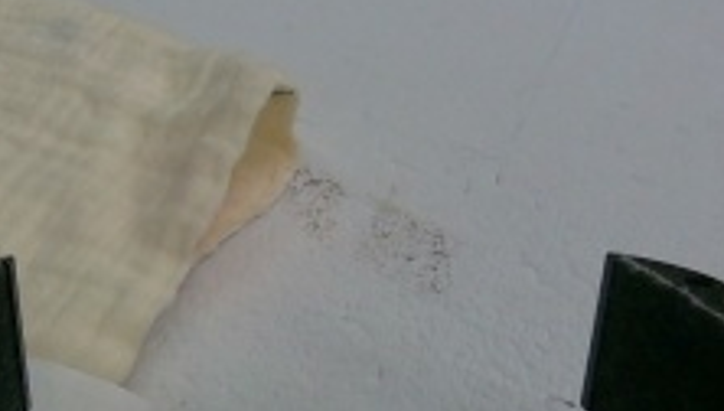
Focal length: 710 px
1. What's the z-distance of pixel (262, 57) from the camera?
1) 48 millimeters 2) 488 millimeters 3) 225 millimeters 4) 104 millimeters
3) 225 millimeters
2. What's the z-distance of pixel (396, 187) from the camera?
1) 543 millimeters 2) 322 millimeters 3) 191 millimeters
3) 191 millimeters
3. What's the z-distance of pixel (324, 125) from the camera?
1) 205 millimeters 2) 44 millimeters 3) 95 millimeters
1) 205 millimeters
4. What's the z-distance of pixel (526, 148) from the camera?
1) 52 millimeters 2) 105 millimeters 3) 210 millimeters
3) 210 millimeters
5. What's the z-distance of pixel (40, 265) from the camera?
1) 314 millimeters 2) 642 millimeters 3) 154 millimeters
3) 154 millimeters
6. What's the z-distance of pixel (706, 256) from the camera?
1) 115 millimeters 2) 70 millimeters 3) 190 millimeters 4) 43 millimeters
3) 190 millimeters
